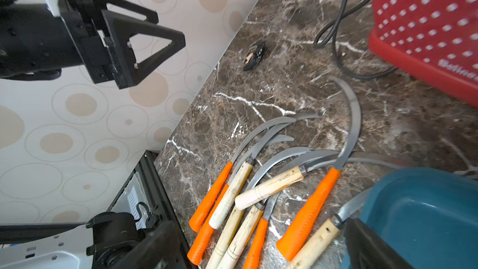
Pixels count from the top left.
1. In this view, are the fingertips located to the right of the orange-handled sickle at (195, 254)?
yep
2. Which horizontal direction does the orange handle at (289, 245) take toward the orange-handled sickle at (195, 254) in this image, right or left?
left
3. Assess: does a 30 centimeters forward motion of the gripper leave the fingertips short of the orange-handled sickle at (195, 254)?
nope
